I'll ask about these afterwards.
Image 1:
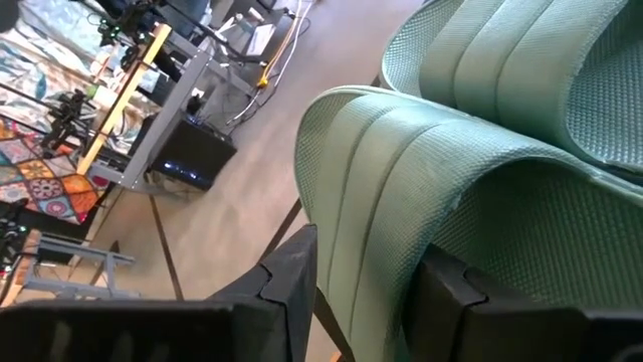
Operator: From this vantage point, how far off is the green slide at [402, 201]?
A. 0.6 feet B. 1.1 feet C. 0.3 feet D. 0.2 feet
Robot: C
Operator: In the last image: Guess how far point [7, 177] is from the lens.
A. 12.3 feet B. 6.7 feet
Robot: A
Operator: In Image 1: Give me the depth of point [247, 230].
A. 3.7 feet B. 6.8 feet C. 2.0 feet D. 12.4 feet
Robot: B
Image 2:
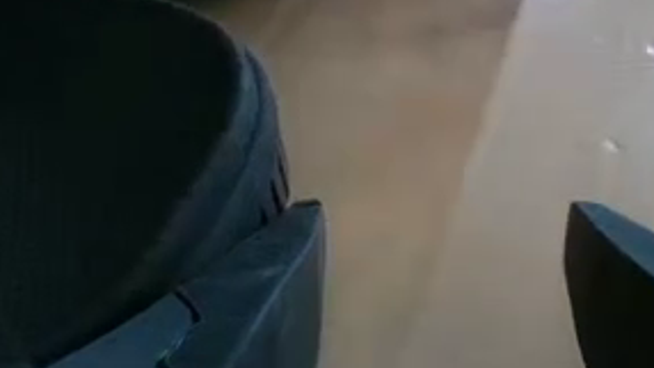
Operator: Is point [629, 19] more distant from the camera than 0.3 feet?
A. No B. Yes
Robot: B
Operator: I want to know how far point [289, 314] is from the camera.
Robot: 0.3 feet
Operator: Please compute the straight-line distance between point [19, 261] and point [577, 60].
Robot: 0.4 feet
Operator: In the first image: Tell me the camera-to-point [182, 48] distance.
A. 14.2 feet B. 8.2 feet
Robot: B
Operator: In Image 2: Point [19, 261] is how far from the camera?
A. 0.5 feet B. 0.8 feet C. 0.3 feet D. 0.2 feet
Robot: C
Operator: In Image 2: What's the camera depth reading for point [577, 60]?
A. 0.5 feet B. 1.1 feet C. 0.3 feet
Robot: A
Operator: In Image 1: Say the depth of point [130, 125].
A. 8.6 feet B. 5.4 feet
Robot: A
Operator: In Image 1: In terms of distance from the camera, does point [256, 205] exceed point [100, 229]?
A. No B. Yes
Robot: A
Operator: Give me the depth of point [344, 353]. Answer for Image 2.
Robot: 0.4 feet
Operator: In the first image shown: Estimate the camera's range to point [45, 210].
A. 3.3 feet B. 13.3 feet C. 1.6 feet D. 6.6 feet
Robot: B
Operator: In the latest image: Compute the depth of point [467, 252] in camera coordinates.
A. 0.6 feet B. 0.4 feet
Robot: B
